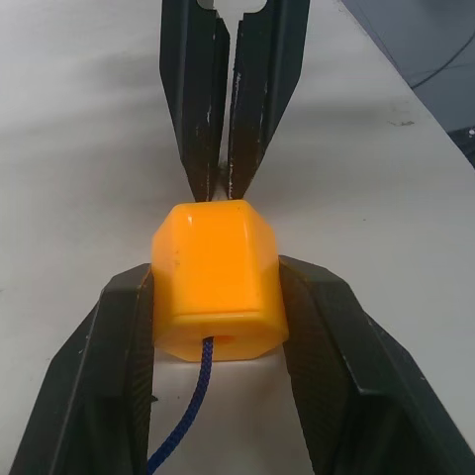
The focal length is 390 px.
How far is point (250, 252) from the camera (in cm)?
8.5
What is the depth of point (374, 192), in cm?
11.7
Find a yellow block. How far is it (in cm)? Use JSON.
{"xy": [216, 279], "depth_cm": 8.2}
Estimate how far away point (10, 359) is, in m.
0.103
